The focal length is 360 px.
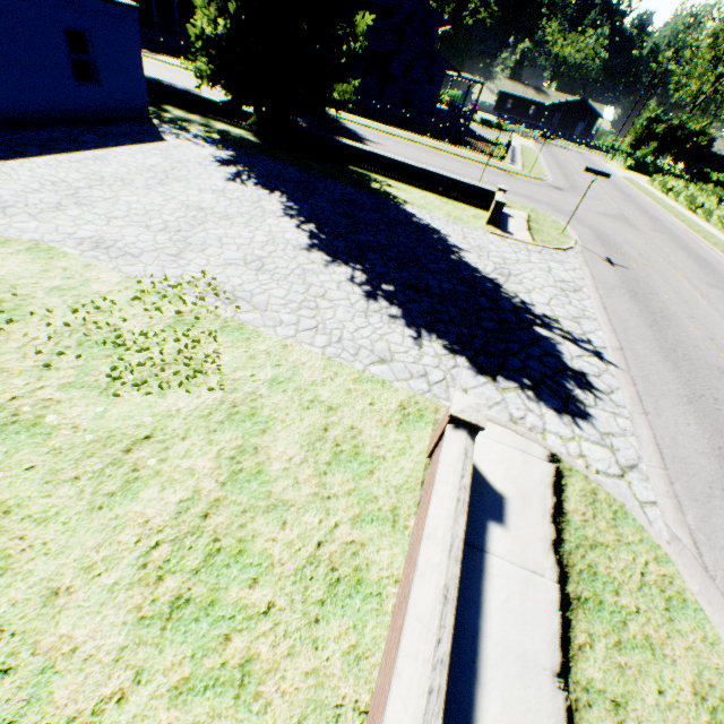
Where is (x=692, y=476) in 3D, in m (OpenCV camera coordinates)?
(5.34, 1.85, 5.84)

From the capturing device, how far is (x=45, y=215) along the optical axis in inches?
298

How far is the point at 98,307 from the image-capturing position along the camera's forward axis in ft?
18.9

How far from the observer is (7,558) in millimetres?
3158

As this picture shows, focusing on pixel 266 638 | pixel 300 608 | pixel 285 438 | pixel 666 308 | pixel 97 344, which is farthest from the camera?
pixel 666 308

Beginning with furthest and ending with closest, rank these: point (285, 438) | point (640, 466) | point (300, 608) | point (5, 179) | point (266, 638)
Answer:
point (5, 179) → point (640, 466) → point (285, 438) → point (300, 608) → point (266, 638)

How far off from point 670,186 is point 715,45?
3630cm

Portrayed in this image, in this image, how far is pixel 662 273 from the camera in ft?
47.7

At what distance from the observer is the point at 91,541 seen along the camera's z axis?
3.39m

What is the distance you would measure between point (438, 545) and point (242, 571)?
1880 millimetres

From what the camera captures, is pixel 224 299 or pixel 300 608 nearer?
pixel 300 608

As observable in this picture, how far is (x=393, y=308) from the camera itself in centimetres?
782

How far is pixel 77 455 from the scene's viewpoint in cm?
396

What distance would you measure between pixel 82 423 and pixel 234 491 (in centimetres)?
201

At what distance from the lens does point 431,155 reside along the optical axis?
2355cm

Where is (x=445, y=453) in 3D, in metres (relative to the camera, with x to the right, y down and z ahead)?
(0.94, 1.03, 4.09)

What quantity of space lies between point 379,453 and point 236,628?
243 centimetres

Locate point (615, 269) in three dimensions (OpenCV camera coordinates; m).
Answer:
(9.44, -3.43, 13.45)

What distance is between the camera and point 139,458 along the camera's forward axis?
4.09 m

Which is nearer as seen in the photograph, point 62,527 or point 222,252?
point 62,527

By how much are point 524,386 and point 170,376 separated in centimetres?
586

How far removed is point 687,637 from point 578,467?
2.04 m

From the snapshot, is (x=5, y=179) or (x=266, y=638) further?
(x=5, y=179)
